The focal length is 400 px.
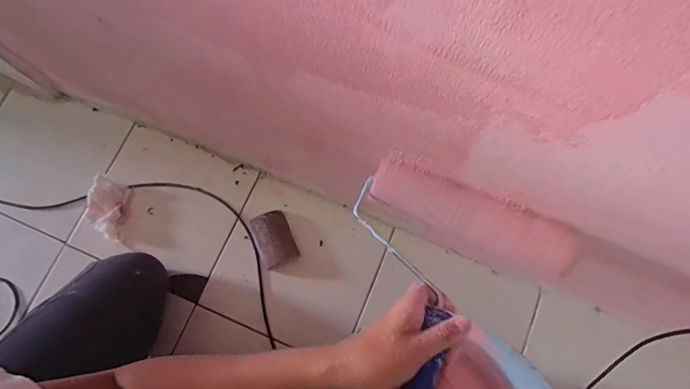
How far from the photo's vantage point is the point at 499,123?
1.023 feet

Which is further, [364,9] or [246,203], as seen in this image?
[246,203]

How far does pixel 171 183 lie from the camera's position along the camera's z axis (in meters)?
0.859

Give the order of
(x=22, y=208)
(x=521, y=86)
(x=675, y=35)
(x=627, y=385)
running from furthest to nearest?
1. (x=22, y=208)
2. (x=627, y=385)
3. (x=521, y=86)
4. (x=675, y=35)

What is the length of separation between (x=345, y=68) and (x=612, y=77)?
0.186 metres

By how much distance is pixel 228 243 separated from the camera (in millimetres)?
819

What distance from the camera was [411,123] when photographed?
372 mm

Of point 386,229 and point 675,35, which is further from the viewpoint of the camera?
point 386,229

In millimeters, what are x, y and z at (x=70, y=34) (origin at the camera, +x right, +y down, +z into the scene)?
(-553, -321, 811)

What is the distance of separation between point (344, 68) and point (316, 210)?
0.506 m

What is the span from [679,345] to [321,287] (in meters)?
0.664

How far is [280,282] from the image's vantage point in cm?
79.2

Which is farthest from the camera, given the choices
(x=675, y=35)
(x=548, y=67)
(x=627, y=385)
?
(x=627, y=385)

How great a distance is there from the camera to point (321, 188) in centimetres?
81.3

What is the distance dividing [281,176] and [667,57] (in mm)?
711

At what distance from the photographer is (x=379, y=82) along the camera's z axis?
0.327 m

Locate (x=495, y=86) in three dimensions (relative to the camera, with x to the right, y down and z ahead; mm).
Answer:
(102, -73, 272)

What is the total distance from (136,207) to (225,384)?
0.613 m

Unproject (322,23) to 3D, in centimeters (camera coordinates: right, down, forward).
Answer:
(-1.6, -12.0, 28.3)

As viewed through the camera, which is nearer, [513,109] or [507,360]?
[513,109]

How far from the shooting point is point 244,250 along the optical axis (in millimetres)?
810

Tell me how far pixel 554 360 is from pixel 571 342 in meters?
0.047

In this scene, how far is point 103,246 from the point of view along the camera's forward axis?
823 millimetres
